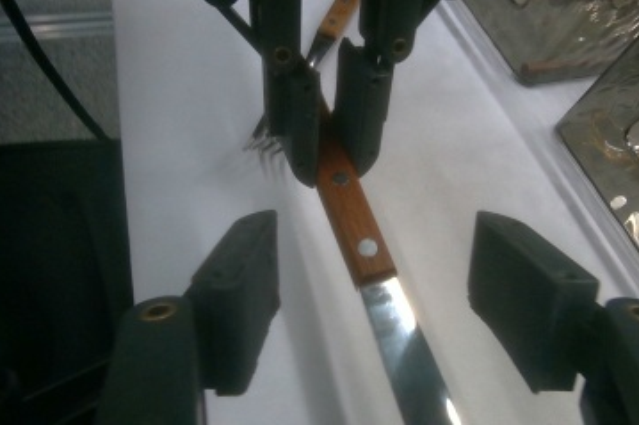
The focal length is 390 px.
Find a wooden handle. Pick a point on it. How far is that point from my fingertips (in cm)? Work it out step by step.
Where the fingertips would meet: at (370, 234), depth ≈ 11.2 cm
Wooden handle: at (369, 264), depth ≈ 11.6 cm
Forward = object depth − fingertip depth = 11.6 − 11.2 = 0.4 cm
Right of the fingertips ≈ 0.0 cm
Down from the fingertips ≈ 0.9 cm
Straight-line distance = √(forward² + right² + down²) = √(0.4² + 0.0² + 0.9²) = 1.0 cm
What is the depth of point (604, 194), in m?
0.22
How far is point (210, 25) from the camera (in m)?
0.24
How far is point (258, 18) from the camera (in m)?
0.10
